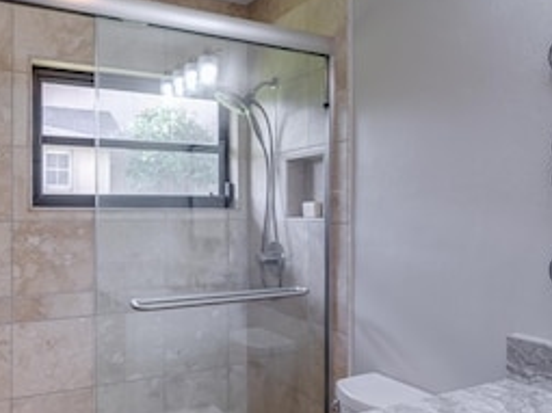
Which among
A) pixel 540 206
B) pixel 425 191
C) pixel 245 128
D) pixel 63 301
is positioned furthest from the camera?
pixel 63 301

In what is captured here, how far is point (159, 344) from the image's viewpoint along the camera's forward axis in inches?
79.7

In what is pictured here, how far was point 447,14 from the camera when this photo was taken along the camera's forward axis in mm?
1623

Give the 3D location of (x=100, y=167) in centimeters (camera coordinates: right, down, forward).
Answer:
(-58, -13, 194)

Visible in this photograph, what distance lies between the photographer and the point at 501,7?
1432 millimetres

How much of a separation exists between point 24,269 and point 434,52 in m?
1.89

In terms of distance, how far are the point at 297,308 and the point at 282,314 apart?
2.6 inches

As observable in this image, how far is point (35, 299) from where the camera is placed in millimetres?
2458

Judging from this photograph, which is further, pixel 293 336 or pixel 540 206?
pixel 293 336

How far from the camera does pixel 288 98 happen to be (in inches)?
86.1

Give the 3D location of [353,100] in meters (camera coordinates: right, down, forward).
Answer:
(0.31, -0.40, 2.07)

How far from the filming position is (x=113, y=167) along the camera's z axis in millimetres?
1937

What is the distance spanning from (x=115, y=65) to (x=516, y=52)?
51.0 inches

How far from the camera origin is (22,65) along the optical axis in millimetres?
2475

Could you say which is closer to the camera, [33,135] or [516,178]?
[516,178]

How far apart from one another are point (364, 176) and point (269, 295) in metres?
0.61

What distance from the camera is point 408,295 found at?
177 centimetres

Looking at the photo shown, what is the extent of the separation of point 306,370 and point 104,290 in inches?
33.3

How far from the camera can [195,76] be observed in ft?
6.63

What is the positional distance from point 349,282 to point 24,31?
175 cm

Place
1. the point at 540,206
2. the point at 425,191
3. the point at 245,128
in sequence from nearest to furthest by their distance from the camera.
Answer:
the point at 540,206, the point at 425,191, the point at 245,128

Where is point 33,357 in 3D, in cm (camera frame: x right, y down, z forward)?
(-102, 66, 245)
